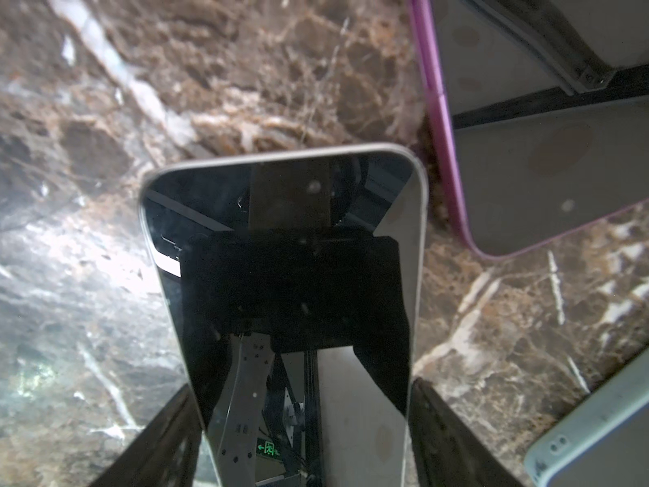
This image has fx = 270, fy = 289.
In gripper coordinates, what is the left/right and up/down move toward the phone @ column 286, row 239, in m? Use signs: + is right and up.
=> -0.005, 0.053
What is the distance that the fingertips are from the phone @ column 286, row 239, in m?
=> 0.054
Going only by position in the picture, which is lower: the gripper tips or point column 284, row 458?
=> point column 284, row 458
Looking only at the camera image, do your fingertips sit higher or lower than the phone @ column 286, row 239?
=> lower
